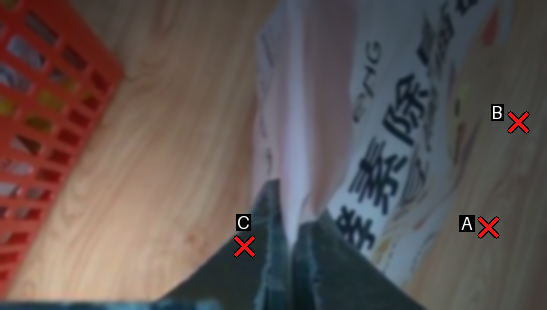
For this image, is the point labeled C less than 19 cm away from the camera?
yes
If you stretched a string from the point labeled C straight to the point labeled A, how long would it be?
around 33.3 cm
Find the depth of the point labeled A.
around 39.5 cm
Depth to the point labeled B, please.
around 40.1 cm
